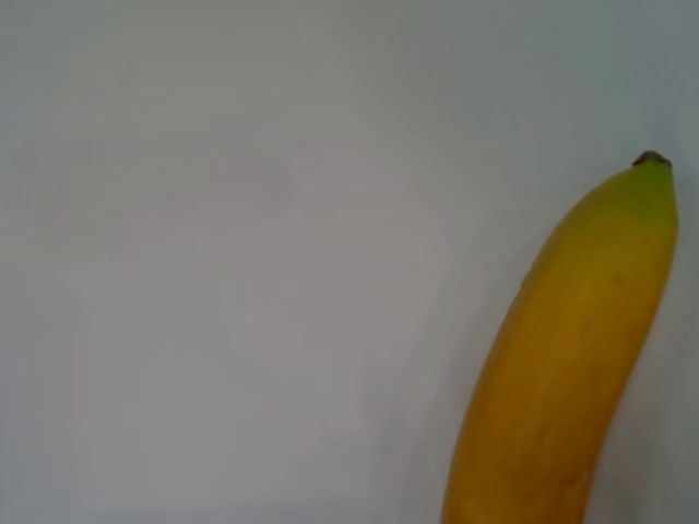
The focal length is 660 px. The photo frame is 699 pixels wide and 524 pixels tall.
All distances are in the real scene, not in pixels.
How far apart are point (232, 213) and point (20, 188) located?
117 mm

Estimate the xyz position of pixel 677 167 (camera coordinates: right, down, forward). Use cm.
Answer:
(11.3, -3.3, 22.7)

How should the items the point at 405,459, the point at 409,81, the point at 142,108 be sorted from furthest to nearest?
the point at 142,108
the point at 409,81
the point at 405,459

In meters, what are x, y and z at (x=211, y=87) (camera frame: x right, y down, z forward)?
(-0.059, -0.080, 0.301)

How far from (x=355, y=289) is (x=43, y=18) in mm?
230

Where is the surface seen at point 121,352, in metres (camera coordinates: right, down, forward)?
(-0.092, 0.036, 0.279)

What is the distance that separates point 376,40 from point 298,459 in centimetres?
17.0

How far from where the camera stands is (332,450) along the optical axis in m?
0.24

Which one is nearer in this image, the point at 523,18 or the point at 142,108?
the point at 523,18

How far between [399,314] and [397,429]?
41 mm

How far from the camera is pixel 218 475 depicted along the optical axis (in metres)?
0.25

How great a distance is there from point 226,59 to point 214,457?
17.3 cm

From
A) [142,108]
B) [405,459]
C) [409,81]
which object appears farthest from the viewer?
[142,108]

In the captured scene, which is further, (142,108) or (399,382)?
(142,108)

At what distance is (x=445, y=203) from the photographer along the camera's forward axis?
24.9 cm

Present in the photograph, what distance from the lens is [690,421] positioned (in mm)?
207

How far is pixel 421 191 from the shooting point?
0.25 meters

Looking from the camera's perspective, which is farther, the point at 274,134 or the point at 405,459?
the point at 274,134

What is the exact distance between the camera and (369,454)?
0.23 metres

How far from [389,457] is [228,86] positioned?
6.85 inches

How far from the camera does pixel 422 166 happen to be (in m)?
0.26

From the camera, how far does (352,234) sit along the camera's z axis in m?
0.26

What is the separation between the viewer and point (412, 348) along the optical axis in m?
0.24
